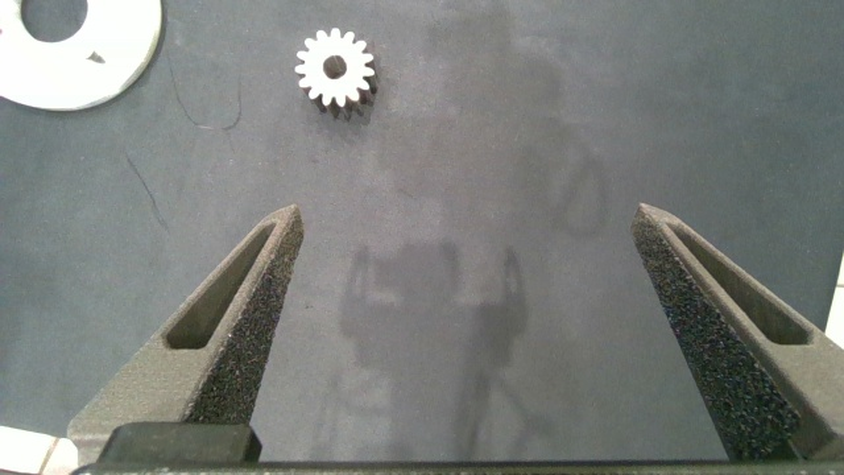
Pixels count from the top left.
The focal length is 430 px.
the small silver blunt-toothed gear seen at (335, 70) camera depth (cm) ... 28.6
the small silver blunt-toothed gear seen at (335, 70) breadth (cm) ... 4.6
